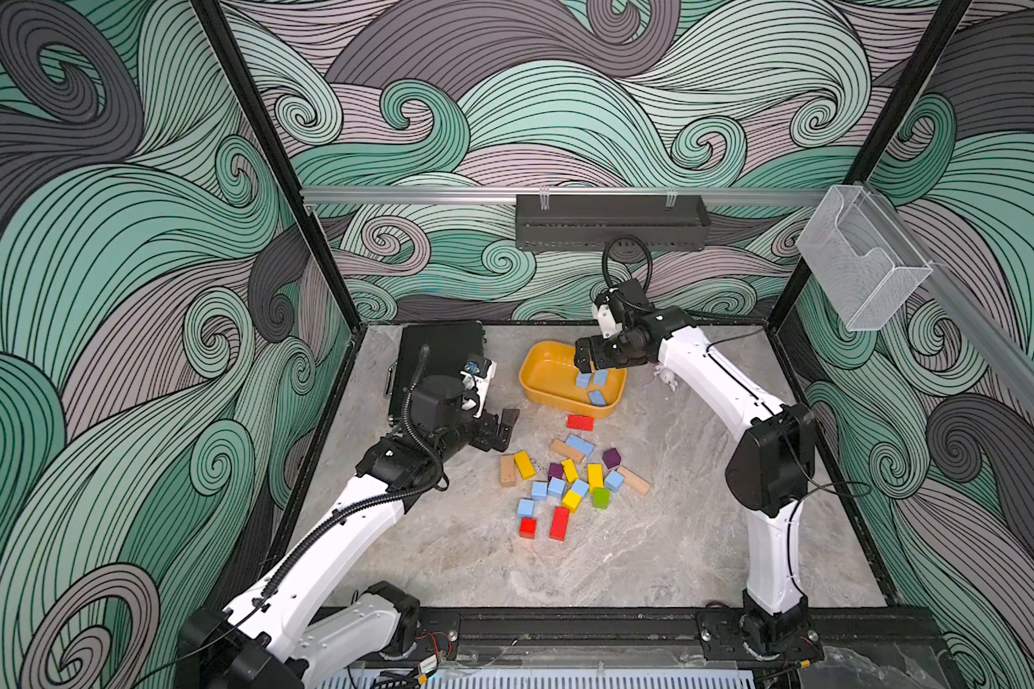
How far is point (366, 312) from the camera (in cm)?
125.3
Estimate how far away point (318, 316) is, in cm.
109.4
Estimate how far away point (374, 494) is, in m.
0.502
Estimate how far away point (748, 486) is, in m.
0.553
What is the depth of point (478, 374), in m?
0.663
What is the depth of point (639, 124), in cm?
87.4
